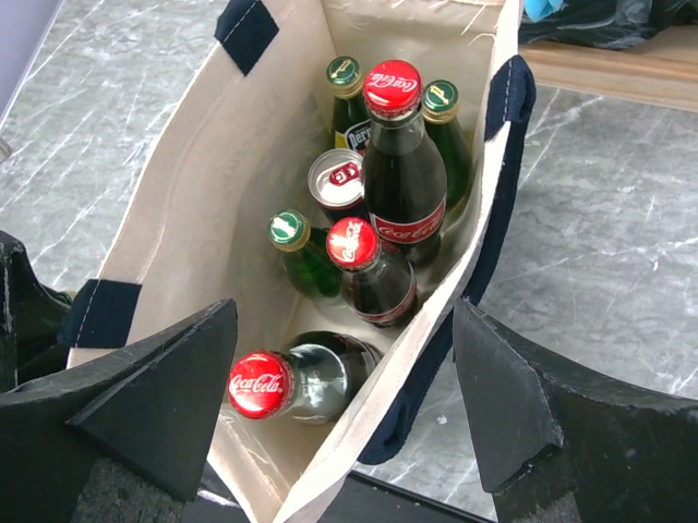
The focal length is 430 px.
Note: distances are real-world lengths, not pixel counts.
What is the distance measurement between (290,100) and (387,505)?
14.89 inches

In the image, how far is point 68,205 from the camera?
0.55 metres

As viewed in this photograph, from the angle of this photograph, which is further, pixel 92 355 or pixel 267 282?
pixel 267 282

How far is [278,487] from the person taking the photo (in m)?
0.21

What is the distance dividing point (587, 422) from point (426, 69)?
32.1cm

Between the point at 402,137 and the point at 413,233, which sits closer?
the point at 402,137

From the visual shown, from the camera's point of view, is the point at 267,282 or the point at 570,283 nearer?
the point at 267,282

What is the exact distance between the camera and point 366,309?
30.7 cm

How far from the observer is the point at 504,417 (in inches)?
3.74

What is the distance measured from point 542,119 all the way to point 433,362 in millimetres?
366

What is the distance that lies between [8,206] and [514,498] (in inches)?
27.49

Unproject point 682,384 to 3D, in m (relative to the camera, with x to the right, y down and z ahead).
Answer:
(0.304, 0.117, 0.397)

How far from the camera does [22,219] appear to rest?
55.5 centimetres

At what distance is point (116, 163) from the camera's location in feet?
1.82

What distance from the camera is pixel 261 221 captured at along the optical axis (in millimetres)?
374

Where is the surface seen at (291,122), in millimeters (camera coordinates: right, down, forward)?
(-54, -113, 354)

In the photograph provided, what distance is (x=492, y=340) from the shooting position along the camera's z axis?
4.13 inches
